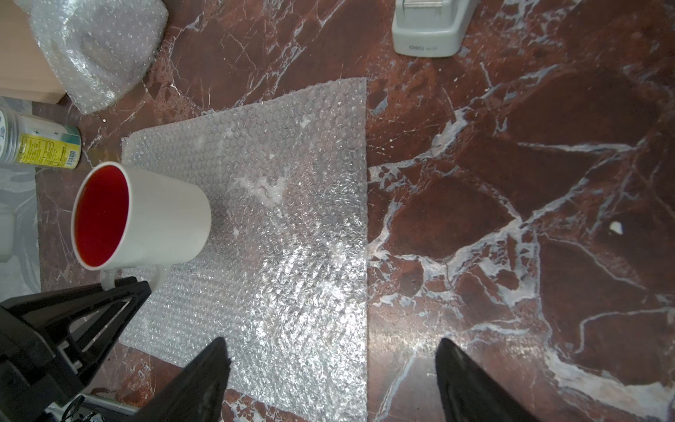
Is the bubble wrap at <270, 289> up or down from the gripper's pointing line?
Down.
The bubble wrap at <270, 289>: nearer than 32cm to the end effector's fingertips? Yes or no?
Yes.
